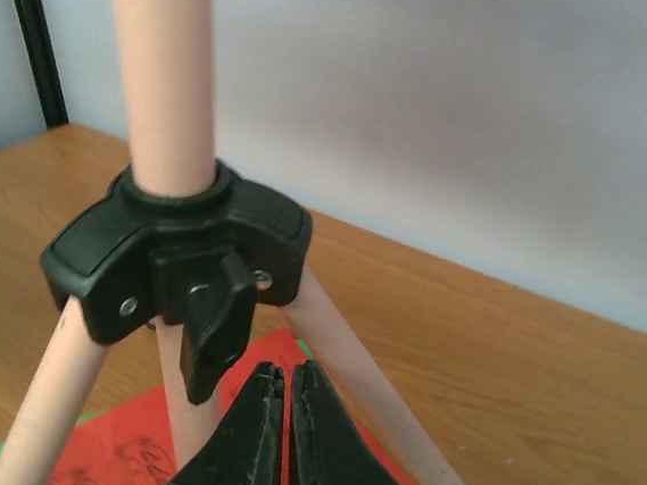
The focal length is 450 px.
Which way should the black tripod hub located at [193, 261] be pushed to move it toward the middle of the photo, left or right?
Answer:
Right
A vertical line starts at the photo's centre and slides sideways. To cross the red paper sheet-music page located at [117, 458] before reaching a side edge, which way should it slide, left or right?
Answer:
Left
